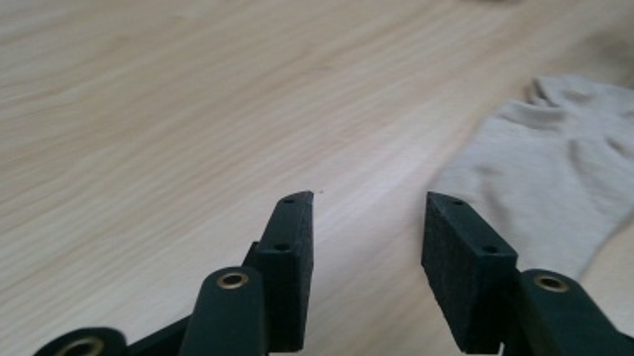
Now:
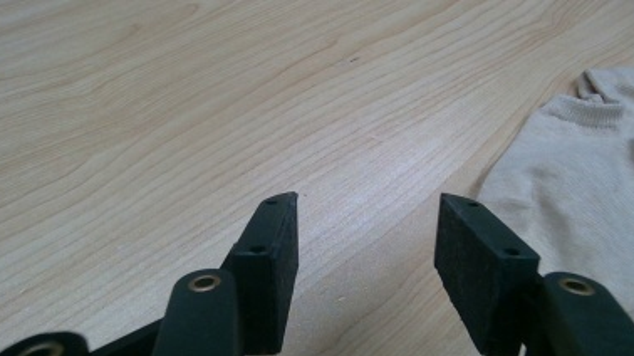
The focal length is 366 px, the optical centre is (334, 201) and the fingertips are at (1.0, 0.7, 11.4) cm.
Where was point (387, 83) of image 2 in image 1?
[355, 90]
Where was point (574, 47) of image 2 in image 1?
[528, 56]
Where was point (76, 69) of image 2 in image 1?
[65, 79]
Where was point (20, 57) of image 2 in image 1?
[13, 68]
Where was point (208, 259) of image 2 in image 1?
[188, 251]
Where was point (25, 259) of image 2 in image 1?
[18, 253]
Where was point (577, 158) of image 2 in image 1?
[522, 157]
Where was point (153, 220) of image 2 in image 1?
[136, 217]
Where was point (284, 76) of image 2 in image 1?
[260, 84]
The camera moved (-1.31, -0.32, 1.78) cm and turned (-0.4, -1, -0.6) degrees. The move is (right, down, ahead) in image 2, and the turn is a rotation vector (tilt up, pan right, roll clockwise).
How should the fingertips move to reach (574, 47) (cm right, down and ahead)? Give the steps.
Match in image 1: (528, 56)
Lens distortion: small
Without the rotation = (528, 56) rotated by (0.4, 1, 0.6) degrees = (538, 54)
Shift in x = 538 - 574 = -36 px
Pixels from centre = 538 - 334 = 204 px
Depth = (focal length × move right - pixels from centre × move ahead) / shift = (366 × (-1.31) - 204 × 1.78) / (-36) = (-479.46 - 363.12) / (-36) = -842.58 / (-36) = 23.4 cm
Right of the camera ≈ 15.6 cm
Down from the camera ≈ -10.0 cm
Offset = (right, down, depth) - fingertips = (15.6, -10.0, 23.4) - (1.0, 0.7, 11.4) = (14.6, -10.7, 12.0) cm
Between the fingers? no
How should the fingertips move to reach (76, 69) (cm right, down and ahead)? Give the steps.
Match in image 1: (65, 79)
Lens distortion: small
Without the rotation = (65, 79) rotated by (0.4, 1, 0.6) degrees = (75, 75)
Shift in y = 75 - 69 = 6 px, too small to triangulate
Estimated depth ≈ 21.4 cm
Right of the camera ≈ -15.3 cm
Down from the camera ≈ -7.8 cm
Offset = (right, down, depth) - fingertips = (-15.3, -7.8, 21.4) - (1.0, 0.7, 11.4) = (-16.3, -8.5, 10.0) cm
Between the fingers? no
